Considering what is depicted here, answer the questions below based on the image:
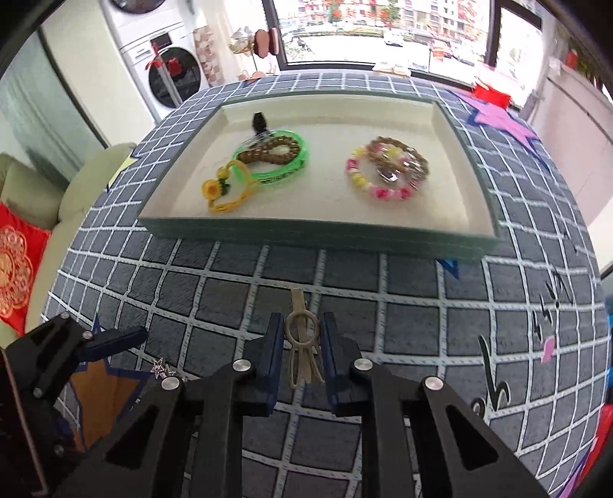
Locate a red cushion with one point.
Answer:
[15,268]

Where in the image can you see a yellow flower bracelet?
(225, 188)

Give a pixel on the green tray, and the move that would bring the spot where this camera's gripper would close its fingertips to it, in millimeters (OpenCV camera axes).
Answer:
(307, 233), offset (3, -54, 21)

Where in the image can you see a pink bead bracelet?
(383, 172)

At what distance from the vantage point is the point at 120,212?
237 mm

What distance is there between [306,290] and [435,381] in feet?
0.330

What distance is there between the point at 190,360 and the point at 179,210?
14.4 centimetres

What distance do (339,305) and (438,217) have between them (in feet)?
0.357

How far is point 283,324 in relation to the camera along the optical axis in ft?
0.366

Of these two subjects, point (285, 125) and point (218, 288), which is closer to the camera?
point (218, 288)

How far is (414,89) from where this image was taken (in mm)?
288

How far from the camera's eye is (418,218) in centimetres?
16.6

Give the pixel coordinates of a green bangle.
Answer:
(302, 151)

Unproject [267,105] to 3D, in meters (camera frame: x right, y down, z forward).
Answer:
(-0.043, -0.203, 0.255)

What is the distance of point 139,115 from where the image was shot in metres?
0.745

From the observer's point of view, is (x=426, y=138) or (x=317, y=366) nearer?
(x=317, y=366)

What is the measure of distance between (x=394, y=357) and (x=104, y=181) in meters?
0.729

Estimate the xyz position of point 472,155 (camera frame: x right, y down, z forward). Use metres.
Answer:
(0.197, -0.122, 0.195)

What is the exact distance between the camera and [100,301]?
0.577 feet

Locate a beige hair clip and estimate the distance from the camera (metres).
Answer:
[300,345], 0.121 metres

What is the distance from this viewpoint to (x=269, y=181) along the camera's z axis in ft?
0.632

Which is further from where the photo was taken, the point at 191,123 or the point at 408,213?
the point at 191,123

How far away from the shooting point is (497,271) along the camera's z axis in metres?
0.135
